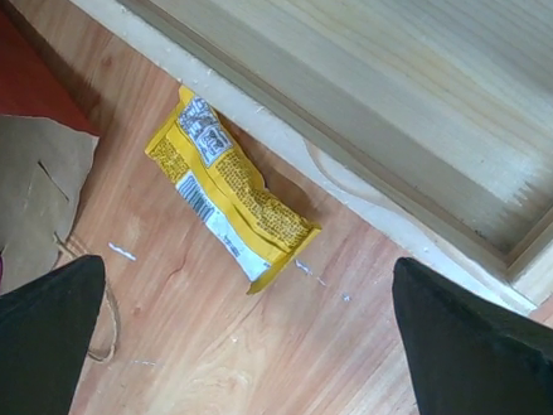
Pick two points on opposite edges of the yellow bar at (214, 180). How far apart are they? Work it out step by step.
Real span ≈ 11.9 cm
Endpoints: (164, 124), (287, 264)
Span in pixels = √((287 − 164)² + (264 − 124)²) = 186 px
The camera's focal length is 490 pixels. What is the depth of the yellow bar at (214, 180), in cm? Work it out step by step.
Depth = focal length × real span ÷ span in pixels = 490 × 11.9 ÷ 186 = 31.3 cm
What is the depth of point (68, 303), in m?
0.124
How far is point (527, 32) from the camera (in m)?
0.229
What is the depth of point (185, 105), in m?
0.302
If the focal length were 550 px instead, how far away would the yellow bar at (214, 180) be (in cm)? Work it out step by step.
Depth = focal length × real span ÷ span in pixels = 550 × 11.9 ÷ 186 = 35.2 cm
